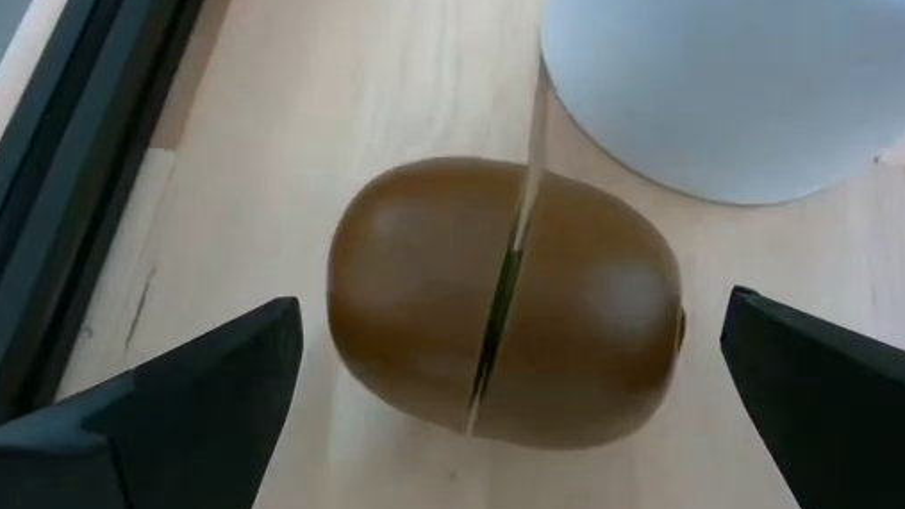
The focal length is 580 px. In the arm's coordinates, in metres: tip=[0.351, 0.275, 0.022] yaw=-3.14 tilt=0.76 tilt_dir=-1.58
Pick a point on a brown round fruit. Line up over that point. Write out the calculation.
Brown round fruit: at (595, 325)
Where the gripper would land: (509, 319)
Gap right in the picture ≈ 0.012 m
Gap up in the picture ≈ -0.005 m
Picture right, in the arm's axes = (cos(yaw), sin(yaw)) = (cos(-3.14), sin(-3.14)) = (-1.000, -0.002)
Picture up, in the arm's axes = (-sin(yaw), cos(yaw)) = (0.002, -1.000)
Move = gap right · picture right + gap up · picture up = 0.012 · (-1.000, -0.002) + (-0.005) · (0.002, -1.000) = (-0.012, 0.005) m
Goal = tip + move = (0.351, 0.275) + (-0.012, 0.005) = (0.339, 0.280) m
Length of the move = √((-0.012)² + 0.005²) = 0.013 m
Already lined up (within 0.02 m)? 0.013 < 0.02, so yes
